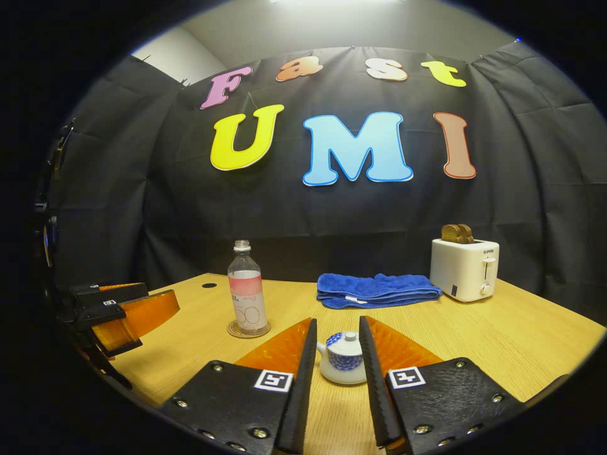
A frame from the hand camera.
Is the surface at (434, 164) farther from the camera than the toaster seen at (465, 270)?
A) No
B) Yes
B) Yes
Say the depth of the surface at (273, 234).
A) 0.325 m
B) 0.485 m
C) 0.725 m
C) 0.725 m
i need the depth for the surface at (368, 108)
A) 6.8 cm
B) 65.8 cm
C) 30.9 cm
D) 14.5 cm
B) 65.8 cm
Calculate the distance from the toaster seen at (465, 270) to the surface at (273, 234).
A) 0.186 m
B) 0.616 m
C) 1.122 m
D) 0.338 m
B) 0.616 m
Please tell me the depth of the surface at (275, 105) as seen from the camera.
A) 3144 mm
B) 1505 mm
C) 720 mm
C) 720 mm
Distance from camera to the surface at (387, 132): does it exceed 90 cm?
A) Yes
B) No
B) No
